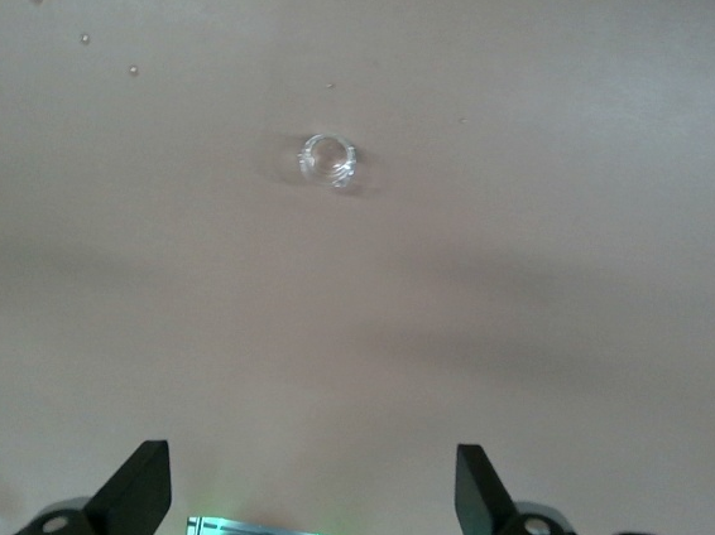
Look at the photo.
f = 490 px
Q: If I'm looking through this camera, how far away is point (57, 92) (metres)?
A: About 0.470 metres.
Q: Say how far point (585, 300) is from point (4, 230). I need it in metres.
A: About 0.638 metres.
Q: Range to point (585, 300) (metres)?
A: About 0.550 metres.
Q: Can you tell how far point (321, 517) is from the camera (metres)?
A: About 0.640 metres.
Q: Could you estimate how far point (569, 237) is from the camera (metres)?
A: About 0.527 metres.
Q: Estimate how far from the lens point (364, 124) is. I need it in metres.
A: About 0.486 metres.
